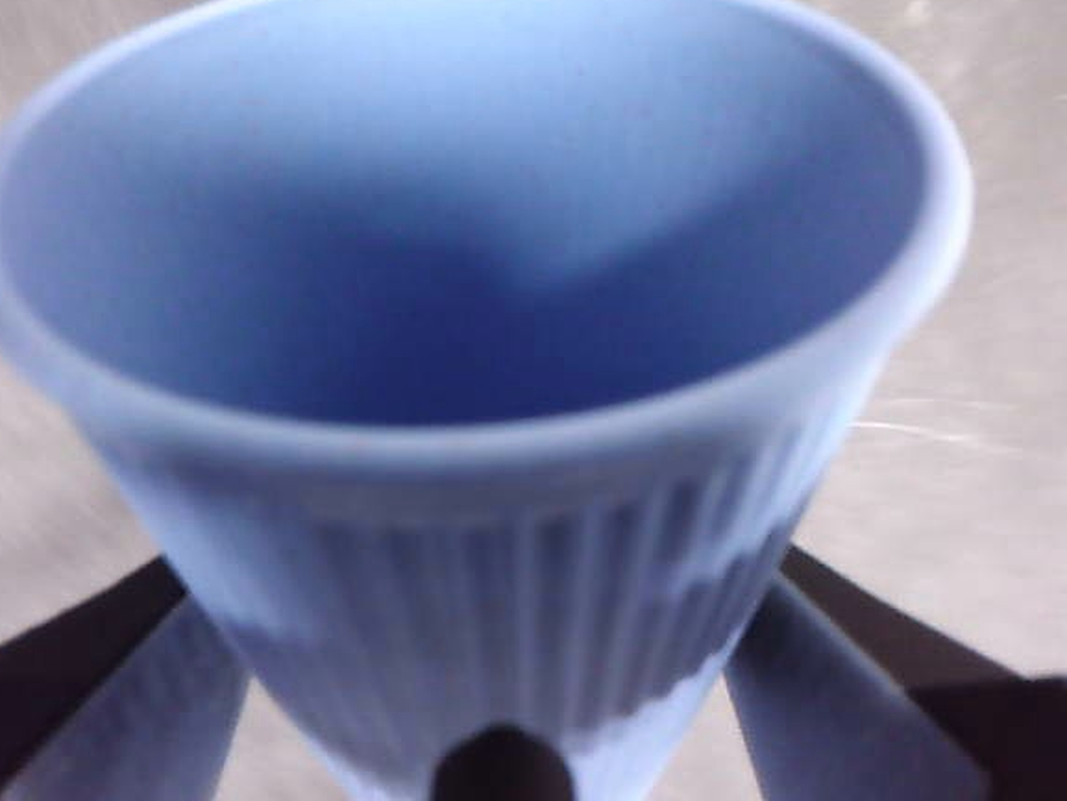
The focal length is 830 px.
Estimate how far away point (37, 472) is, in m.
0.183
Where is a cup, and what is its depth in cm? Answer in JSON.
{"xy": [465, 296], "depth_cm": 12.4}
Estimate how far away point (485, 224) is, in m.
0.117
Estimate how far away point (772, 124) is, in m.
0.092
